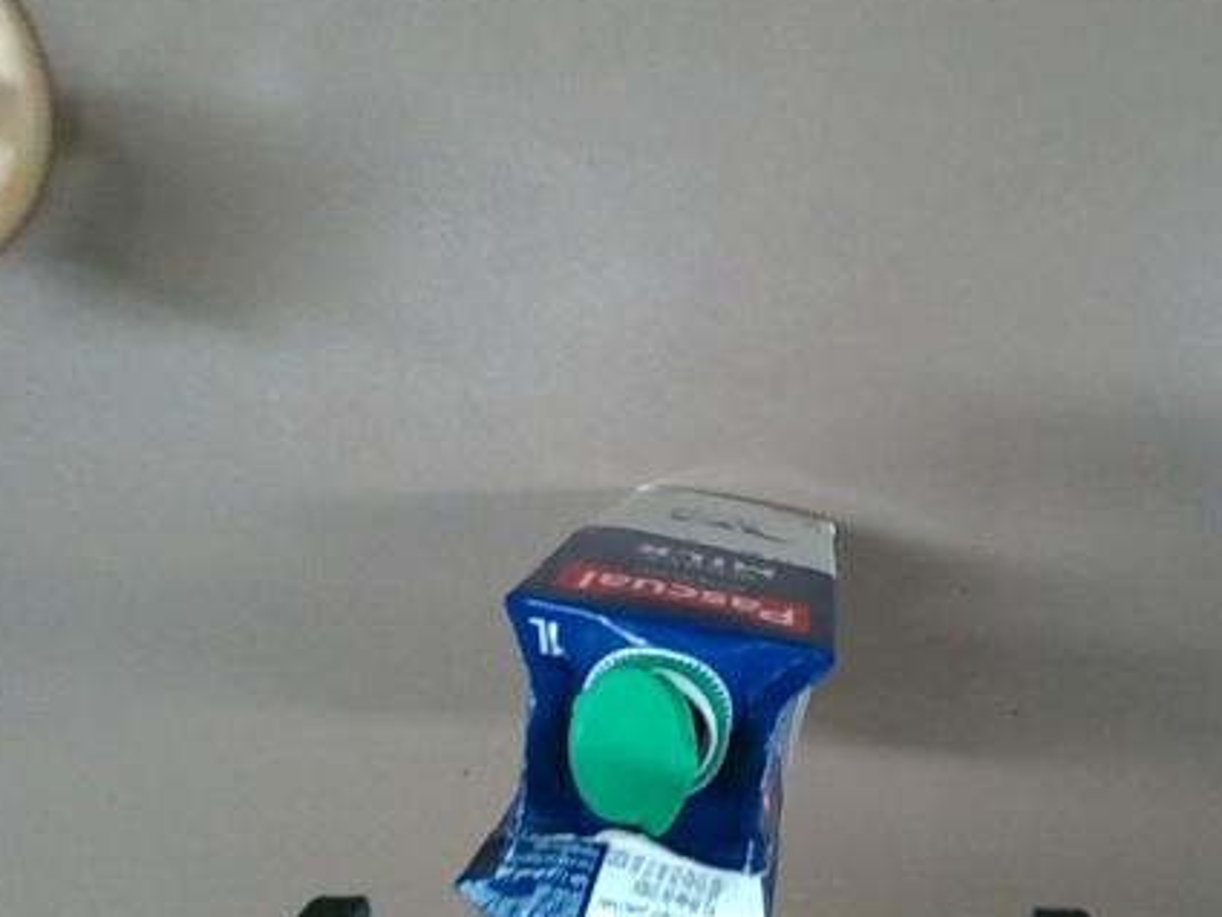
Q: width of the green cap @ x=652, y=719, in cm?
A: 3.2 cm
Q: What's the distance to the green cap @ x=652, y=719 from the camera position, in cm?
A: 22.2 cm
